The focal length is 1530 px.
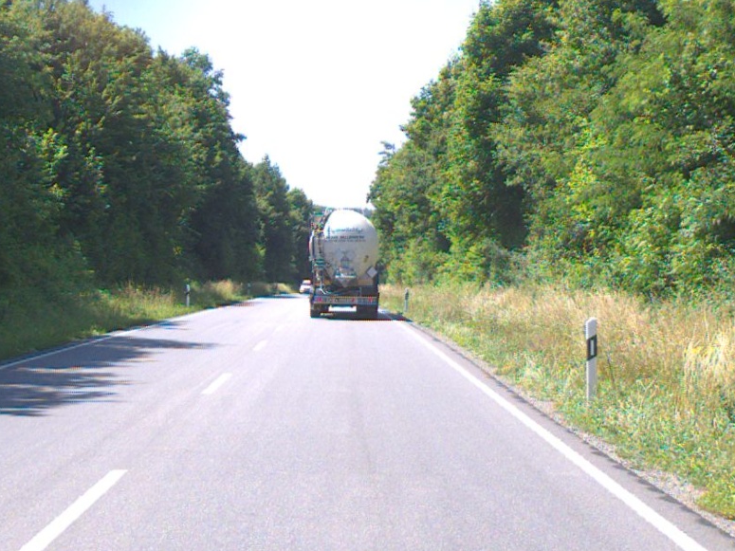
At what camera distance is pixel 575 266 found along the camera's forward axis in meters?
50.5

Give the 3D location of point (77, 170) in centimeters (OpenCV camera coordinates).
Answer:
(-1241, -428, 6560)

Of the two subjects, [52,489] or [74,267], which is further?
[74,267]

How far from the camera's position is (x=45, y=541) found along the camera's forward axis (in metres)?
8.81

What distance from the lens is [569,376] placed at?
2245cm

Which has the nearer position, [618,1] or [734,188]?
[734,188]

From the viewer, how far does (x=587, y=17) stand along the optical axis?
41998 mm

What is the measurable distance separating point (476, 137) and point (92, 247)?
1808cm

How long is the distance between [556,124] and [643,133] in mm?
20074

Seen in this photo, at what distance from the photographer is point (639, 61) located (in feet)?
119

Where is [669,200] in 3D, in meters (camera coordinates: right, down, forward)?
(6.52, -1.53, 32.98)

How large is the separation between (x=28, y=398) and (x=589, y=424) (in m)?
7.04

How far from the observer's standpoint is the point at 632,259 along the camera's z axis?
1357 inches

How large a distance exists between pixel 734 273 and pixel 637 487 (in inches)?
685

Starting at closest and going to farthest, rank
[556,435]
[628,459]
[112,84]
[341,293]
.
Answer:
[628,459] < [556,435] < [341,293] < [112,84]

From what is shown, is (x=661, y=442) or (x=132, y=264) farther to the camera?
(x=132, y=264)

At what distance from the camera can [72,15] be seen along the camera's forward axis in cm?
7173

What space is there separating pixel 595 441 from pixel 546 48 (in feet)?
138

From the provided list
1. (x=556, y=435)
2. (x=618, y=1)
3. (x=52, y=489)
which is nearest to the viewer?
(x=52, y=489)

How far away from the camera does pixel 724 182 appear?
93.4ft

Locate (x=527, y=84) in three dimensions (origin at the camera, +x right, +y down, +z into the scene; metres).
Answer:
(5.86, -6.63, 55.86)

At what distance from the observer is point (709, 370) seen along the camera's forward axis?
53.1 ft

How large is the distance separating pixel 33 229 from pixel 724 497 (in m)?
49.2
